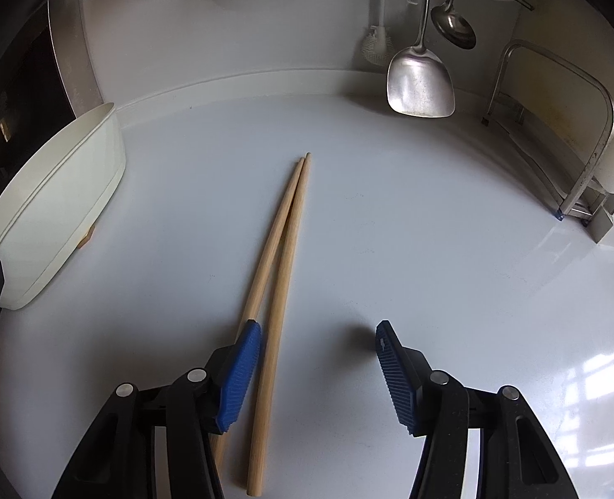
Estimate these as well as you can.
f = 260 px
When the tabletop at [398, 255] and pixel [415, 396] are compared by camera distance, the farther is the tabletop at [398, 255].
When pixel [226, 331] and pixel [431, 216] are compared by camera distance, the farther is pixel [431, 216].
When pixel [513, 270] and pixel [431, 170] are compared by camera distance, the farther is pixel [431, 170].
